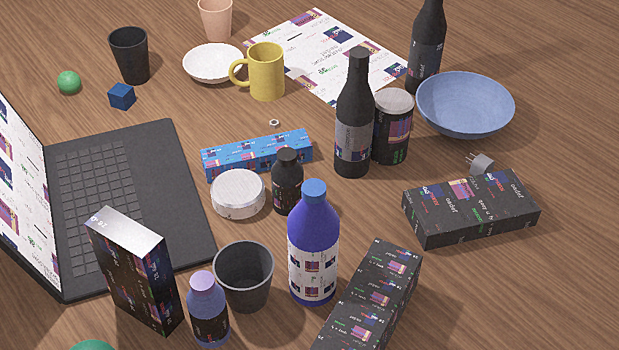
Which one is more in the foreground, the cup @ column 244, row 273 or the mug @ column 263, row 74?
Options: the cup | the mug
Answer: the cup
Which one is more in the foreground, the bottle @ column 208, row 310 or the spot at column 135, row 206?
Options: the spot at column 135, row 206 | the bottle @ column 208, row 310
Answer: the bottle @ column 208, row 310
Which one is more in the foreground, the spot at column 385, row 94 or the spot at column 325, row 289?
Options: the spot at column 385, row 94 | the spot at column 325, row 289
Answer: the spot at column 325, row 289
